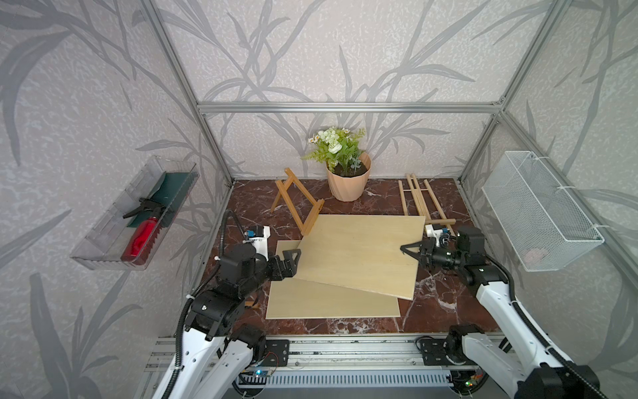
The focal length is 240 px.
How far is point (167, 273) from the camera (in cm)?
83.1
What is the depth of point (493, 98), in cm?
95.2
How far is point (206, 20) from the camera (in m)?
0.757
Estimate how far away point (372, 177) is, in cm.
126.3
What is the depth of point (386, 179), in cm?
122.7
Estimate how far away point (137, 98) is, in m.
0.704
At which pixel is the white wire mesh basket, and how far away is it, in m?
(553, 233), 0.616 m
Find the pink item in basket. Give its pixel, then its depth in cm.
(531, 255), 72.7 cm
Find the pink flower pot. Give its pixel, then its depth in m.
(348, 183), 1.013 m
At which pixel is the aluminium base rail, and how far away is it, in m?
(391, 363), 0.737 m
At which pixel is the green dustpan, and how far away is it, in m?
(175, 190), 0.694 m
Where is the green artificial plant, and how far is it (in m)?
(338, 147), 0.922 m
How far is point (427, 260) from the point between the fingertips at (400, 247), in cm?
9.5
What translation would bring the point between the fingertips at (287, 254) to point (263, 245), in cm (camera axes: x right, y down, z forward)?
-4.5, -4.2, -9.1
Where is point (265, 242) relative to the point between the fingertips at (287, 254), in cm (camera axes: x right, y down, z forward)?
-4.0, -4.9, -9.0
